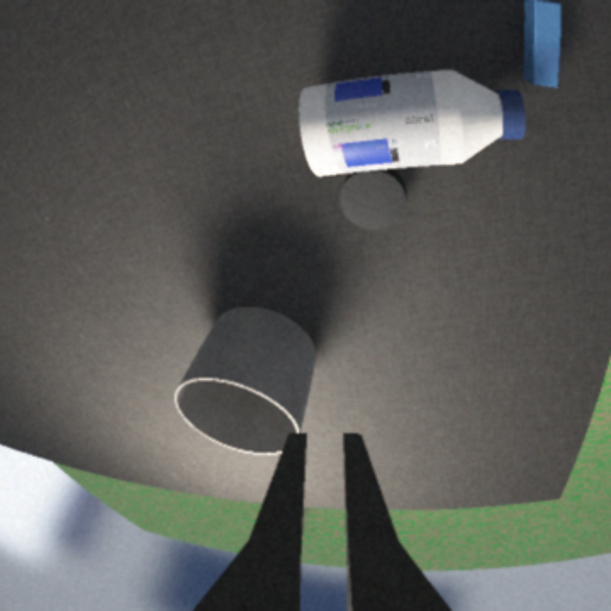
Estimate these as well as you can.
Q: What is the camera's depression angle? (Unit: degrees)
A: ~47°
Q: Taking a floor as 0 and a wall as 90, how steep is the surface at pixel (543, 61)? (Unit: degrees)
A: ~1°
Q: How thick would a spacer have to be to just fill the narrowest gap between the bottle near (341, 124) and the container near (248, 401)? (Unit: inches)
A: ~6 in
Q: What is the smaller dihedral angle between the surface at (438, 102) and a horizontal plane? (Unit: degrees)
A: ~30°
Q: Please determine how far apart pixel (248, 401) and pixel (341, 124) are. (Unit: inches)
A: ~12 in
